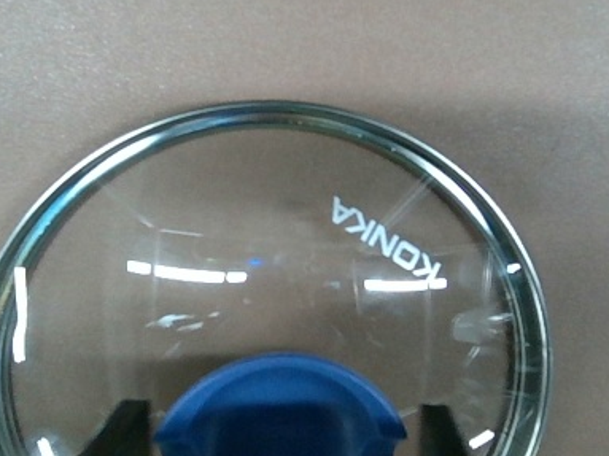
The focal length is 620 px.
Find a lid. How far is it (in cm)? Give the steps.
Location: (231, 232)
Edges: (3, 251), (545, 409)
Apparent size = √((545 - 3)² + (409 - 251)²) = 565 px
Actual size ≈ 17.3 cm
Distance = focal length × actual size / apparent size = 620 × 17.3 / 565 = 19.0 cm
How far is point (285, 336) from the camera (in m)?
0.19
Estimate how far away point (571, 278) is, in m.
0.20
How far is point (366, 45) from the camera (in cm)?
17.6
